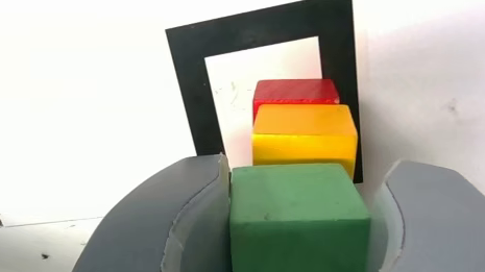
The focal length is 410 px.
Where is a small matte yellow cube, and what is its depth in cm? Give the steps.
Pixel: (304, 132)
Edges: (253, 128), (357, 142)
Apparent size = sqrt((357 - 253)**2 + (142 - 128)**2) = 105 px
Actual size ~ 4.0 cm
Distance = focal length * actual size / apparent size = 410 * 4.0 / 105 = 15.6 cm
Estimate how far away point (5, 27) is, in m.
0.23
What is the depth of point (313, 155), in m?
0.16
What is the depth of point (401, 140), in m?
0.23
